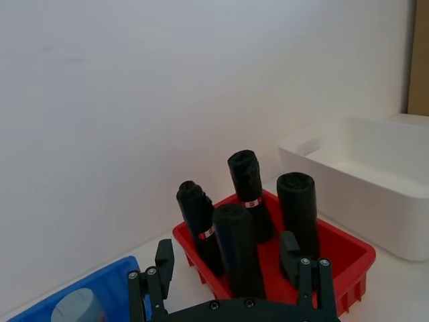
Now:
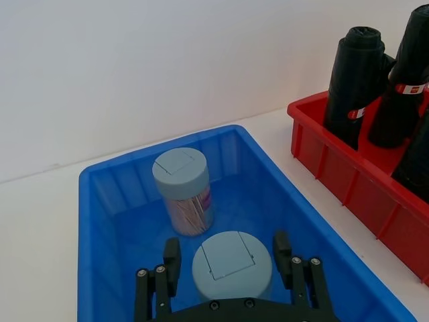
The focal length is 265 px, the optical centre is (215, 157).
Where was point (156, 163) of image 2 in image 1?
[56, 308]
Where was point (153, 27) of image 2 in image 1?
[67, 193]
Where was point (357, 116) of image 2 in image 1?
[206, 236]
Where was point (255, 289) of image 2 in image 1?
out of view
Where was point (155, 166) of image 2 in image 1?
[54, 311]
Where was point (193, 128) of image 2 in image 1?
[118, 254]
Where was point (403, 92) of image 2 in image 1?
[246, 206]
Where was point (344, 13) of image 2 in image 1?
[216, 146]
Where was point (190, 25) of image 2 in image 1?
[95, 185]
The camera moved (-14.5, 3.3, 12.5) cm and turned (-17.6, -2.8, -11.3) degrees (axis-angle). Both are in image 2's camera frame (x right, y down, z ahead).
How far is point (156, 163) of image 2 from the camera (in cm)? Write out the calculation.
Match in image 1: (56, 308)
Lens distortion: small
Corrected for the turn = (56, 308) rotated by (17.6, 2.8, 11.3) degrees = (71, 184)
Shift in x = 71 - 156 = -85 px
Pixels from centre = 71 - 215 = -144 px
Depth = (focal length * move right - pixels from centre * move ahead) / shift = (265 * (-14.5) - (-144) * 12.5) / (-85) = (-3842.5 - (-1800)) / (-85) = -2042.5 / (-85) = 24.0 cm
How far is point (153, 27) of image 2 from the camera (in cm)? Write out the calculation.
Match in image 1: (67, 193)
Lens distortion: small
Corrected for the turn = (67, 193) rotated by (17.6, 2.8, 11.3) degrees = (84, 83)
Shift in x = 84 - 153 = -69 px
Pixels from centre = 84 - 215 = -131 px
Depth = (focal length * move right - pixels from centre * move ahead) / shift = (265 * (-14.5) - (-131) * 12.5) / (-69) = (-3842.5 - (-1637.5)) / (-69) = -2205 / (-69) = 32.0 cm
